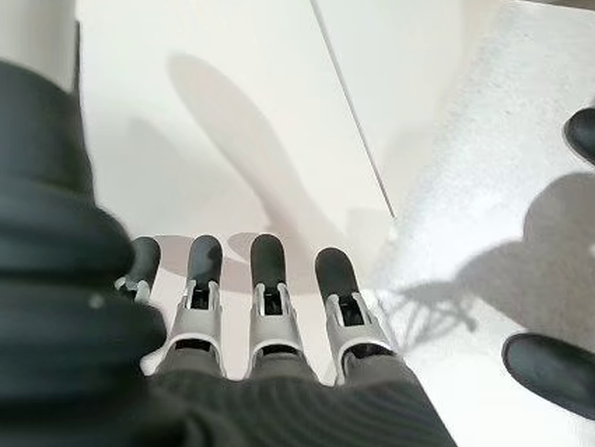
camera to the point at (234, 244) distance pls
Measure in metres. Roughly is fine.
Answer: 0.26 metres or so.
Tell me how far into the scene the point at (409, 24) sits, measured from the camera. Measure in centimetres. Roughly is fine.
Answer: It's about 36 centimetres away.
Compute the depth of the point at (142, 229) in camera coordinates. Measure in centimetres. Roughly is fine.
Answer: Approximately 18 centimetres.
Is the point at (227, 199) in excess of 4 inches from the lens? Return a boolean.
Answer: True
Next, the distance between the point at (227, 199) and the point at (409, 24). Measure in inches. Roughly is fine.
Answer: I get 9 inches.
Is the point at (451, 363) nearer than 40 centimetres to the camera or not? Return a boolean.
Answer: False
